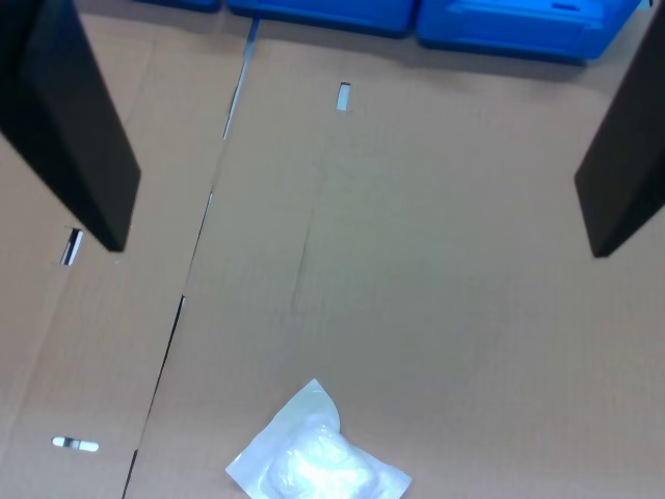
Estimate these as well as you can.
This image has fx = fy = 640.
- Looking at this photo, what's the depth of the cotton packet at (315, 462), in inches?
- 13.7 inches.
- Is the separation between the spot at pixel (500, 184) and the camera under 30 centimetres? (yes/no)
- No.
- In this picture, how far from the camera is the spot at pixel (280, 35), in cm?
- 53.3 centimetres.
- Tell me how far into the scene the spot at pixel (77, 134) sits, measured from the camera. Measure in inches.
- 3.7 inches.
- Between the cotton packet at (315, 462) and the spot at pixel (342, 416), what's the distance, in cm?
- 4.9 centimetres.
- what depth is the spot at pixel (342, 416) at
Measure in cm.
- 39.4 centimetres.
